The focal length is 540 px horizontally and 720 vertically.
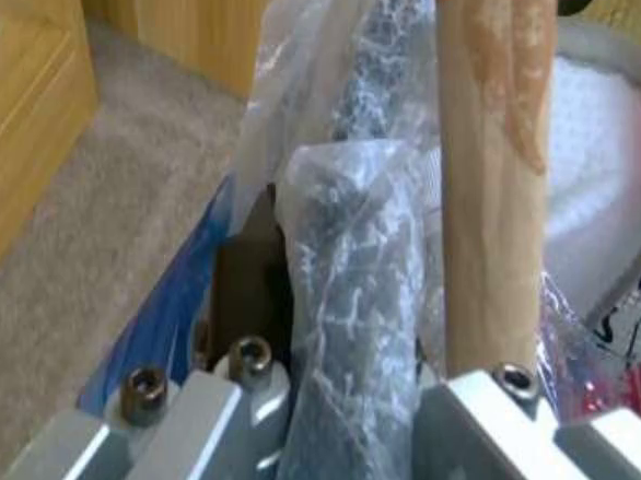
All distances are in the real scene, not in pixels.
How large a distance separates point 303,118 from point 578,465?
8.3 cm

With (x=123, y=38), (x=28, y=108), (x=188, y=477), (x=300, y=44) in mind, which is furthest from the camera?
(x=123, y=38)

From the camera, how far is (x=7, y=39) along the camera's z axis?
0.447 meters

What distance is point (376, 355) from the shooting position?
95 mm

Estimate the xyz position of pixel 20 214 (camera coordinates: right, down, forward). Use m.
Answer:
(-0.281, -0.018, 0.465)

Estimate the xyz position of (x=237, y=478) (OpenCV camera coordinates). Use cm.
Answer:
(-1.4, 3.0, 8.9)

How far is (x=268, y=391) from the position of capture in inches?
3.83

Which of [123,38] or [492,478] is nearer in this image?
[492,478]

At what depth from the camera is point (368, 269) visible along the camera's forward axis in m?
0.099

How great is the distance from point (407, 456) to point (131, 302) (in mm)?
417

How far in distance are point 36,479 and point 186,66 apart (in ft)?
1.841

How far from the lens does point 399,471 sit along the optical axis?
3.67 inches

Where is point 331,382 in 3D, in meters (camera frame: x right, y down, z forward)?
(0.002, 0.018, 0.093)

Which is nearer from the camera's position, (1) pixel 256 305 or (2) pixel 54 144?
(1) pixel 256 305

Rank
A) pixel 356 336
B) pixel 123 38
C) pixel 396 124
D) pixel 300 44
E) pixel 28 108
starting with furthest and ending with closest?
1. pixel 123 38
2. pixel 28 108
3. pixel 300 44
4. pixel 396 124
5. pixel 356 336

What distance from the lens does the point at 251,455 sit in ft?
0.307

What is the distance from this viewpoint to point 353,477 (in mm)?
90

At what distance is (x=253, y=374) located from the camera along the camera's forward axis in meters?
0.097

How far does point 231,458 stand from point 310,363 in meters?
0.018

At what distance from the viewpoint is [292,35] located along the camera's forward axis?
159 mm

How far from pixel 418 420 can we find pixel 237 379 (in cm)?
3.2

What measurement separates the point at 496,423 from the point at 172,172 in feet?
1.604

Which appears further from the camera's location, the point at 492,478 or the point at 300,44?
the point at 300,44
